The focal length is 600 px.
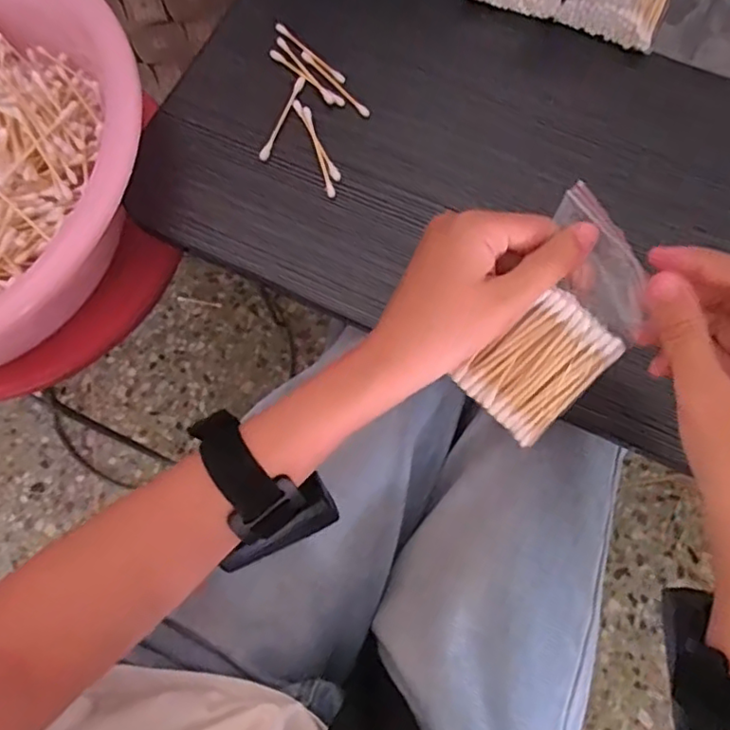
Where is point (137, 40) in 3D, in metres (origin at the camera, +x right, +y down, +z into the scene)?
(-0.264, -0.377, 0.694)

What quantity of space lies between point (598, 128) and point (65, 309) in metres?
0.388

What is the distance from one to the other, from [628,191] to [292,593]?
1.119 ft

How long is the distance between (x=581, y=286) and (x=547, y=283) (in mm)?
25

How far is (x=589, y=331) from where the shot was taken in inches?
11.38

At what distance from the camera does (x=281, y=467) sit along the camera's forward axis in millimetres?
284

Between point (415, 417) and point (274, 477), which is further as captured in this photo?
point (415, 417)

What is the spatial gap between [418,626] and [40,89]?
429 millimetres

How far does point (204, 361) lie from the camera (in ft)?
2.943

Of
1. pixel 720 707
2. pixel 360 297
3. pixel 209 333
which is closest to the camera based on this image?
pixel 720 707

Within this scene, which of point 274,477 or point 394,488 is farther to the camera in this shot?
point 394,488

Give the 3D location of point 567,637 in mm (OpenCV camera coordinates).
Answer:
(121, 163, 357)

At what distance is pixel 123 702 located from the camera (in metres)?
0.332

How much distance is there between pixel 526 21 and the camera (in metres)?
0.438

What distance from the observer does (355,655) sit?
1.331 ft

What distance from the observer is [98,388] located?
893 millimetres

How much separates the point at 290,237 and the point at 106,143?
0.121m

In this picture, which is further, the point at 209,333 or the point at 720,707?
the point at 209,333

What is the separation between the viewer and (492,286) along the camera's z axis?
0.280 m

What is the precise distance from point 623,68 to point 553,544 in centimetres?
32.8

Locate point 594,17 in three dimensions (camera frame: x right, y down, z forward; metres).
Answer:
(0.160, -0.241, 0.415)

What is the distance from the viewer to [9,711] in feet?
0.759

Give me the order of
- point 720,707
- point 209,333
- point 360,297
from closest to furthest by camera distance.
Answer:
point 720,707 → point 360,297 → point 209,333
